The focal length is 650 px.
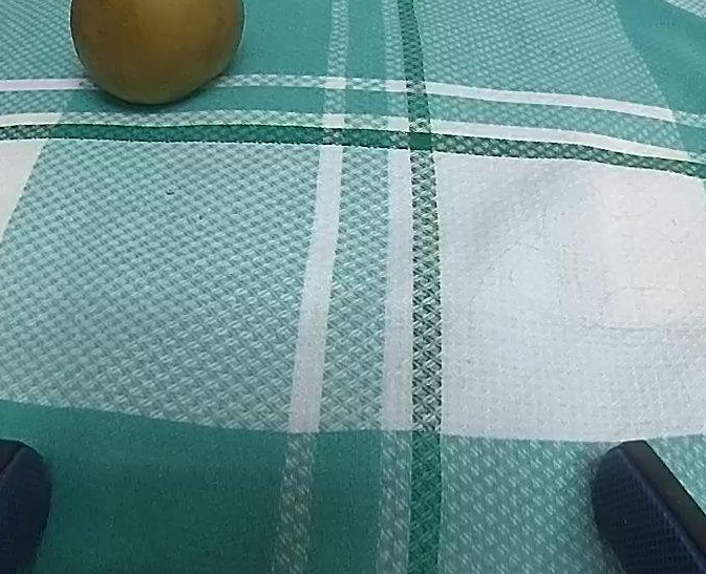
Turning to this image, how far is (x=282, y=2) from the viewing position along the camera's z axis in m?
0.201

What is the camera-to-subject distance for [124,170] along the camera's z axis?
0.506 ft

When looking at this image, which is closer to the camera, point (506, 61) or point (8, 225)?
point (8, 225)

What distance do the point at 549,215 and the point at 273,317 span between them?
0.230 ft

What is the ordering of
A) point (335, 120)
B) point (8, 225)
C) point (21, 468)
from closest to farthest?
point (21, 468)
point (8, 225)
point (335, 120)

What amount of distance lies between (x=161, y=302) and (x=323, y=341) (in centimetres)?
3.5

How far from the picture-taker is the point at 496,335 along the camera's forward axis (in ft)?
0.427

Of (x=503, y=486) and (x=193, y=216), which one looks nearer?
(x=503, y=486)

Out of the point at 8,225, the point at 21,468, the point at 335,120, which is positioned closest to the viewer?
the point at 21,468

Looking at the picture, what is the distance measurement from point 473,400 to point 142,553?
67mm

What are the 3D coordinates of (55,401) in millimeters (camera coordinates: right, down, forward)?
(-58, 23, 117)

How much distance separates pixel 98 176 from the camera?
0.153m

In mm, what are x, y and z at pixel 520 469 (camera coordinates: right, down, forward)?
(31, 34, 114)

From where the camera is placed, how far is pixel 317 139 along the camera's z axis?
162 mm

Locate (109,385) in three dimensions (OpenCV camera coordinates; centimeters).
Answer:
(-4.7, 2.0, 12.0)

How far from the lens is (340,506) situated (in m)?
0.109

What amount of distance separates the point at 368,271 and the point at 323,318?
0.050 ft

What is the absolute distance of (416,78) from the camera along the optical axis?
178 millimetres

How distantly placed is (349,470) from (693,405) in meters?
0.073

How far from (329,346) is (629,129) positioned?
0.361 feet

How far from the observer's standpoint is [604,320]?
133mm

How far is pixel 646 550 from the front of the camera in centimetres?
9.0

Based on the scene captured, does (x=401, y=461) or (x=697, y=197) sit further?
(x=697, y=197)
